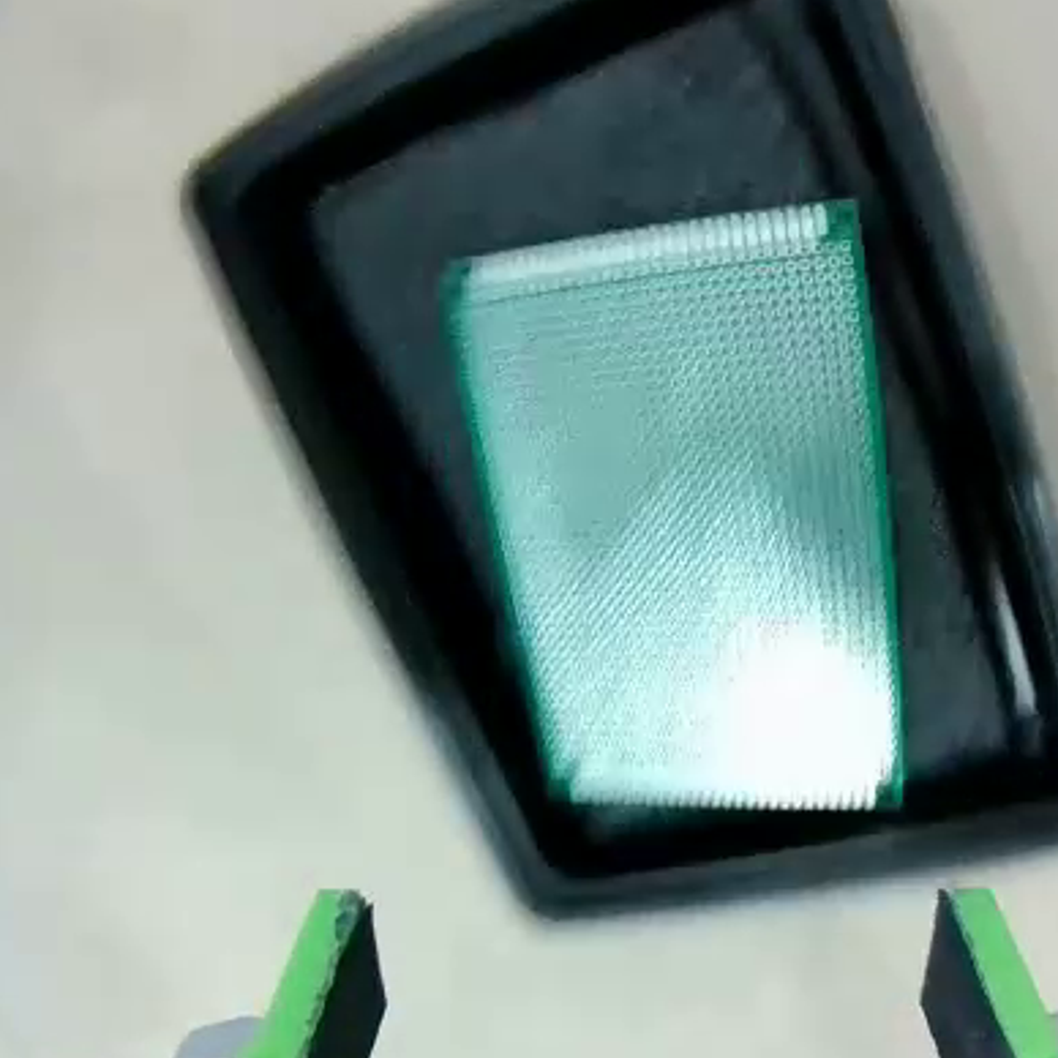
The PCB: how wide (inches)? 3.1 inches
